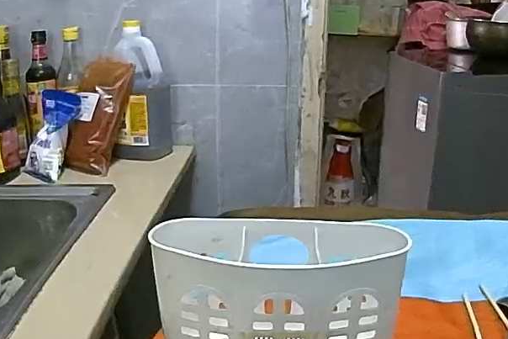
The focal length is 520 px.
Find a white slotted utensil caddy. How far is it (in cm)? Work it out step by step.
Location: (247, 325)
Endpoints: (160, 307), (396, 311)
Size in pixels = √((396 - 160)² + (311 - 307)²) = 236 px
Real size ≈ 17.5 cm
Depth = focal length · real size / size in pixels = 520 · 17.5 / 236 = 38.6 cm
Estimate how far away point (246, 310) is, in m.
0.349
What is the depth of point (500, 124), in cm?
140.3
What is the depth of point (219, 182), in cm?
102.8
